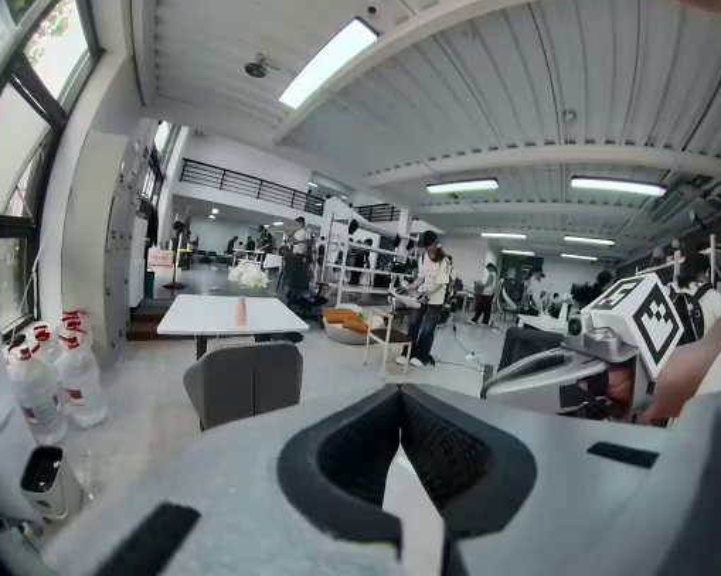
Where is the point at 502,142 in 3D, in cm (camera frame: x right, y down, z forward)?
(167.7, -181.0, 193.0)

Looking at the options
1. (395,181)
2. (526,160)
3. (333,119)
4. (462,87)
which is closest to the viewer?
(462,87)

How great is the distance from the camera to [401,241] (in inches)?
169.19

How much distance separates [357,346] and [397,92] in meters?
3.043

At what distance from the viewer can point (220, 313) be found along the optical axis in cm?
107.5

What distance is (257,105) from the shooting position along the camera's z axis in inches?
83.22

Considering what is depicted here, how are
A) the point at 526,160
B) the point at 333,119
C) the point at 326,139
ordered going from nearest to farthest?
the point at 526,160 < the point at 333,119 < the point at 326,139

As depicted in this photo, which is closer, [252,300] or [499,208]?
[252,300]

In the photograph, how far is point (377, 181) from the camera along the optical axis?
376.6cm

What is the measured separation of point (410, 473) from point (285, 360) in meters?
1.009

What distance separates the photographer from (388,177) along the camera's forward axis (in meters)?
3.558

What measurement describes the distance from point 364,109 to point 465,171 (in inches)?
73.75

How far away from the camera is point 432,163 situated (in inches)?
111.74

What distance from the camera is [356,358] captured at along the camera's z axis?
2.500 m

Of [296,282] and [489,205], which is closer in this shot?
[296,282]

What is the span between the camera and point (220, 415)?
0.638 meters

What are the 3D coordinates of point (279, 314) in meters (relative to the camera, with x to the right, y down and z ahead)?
(-0.480, 0.160, 1.255)

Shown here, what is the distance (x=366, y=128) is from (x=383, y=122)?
29.2 centimetres

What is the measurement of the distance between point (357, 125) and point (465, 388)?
11.217 feet

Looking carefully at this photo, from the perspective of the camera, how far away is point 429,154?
2.751m

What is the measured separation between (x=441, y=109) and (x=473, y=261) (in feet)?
11.280

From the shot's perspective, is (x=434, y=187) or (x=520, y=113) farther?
(x=434, y=187)

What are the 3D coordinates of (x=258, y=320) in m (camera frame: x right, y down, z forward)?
(-0.538, 0.172, 1.096)
